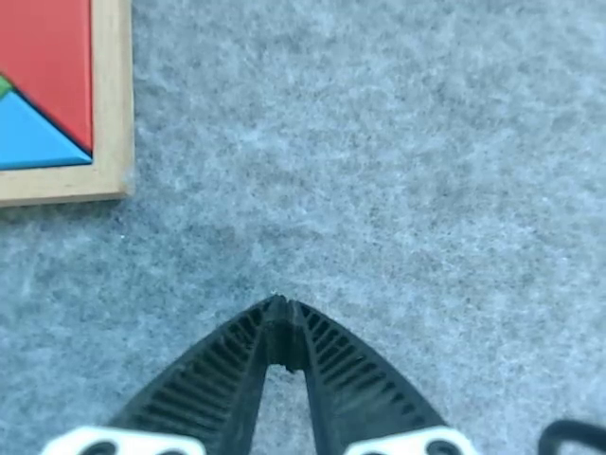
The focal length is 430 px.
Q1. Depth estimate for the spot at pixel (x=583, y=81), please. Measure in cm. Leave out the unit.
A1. 14.2

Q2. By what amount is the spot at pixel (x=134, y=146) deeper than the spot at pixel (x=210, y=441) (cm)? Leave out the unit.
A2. 5.9

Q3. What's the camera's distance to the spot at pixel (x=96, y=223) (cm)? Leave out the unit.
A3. 13.3

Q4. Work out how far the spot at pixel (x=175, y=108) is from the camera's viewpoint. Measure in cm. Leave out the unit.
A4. 13.8

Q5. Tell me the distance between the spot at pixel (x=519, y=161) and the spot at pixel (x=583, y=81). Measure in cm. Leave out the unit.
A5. 3.6

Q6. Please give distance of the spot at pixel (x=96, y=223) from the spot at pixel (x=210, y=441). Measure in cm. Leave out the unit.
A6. 8.4

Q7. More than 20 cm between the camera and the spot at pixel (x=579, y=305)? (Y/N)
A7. N

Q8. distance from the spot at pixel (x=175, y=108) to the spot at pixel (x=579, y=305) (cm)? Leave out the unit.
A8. 14.1

